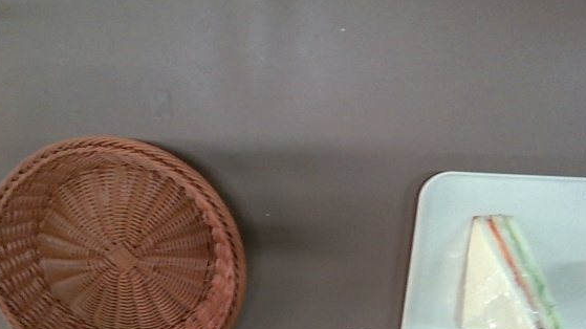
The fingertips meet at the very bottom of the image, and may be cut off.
The reddish-brown wicker basket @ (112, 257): still ahead of the fingertips after they advance 50cm in the direction they face?
(A) No
(B) Yes
(A) No
Compute the depth of the cream tray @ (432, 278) in camera coordinates.
(A) 16cm
(B) 50cm
(C) 28cm
(D) 87cm
(B) 50cm
What distance is the sandwich from the robot's fingertips?
(A) 39cm
(B) 55cm
(A) 39cm
how far is the cream tray off the gripper centerline, left or right?
(A) 23cm to the right
(B) 23cm to the left
(A) 23cm to the right
Could you work out how far sideways the hand must move to line up with the reddish-brown wicker basket?
(A) 16cm to the left
(B) 16cm to the right
(A) 16cm to the left
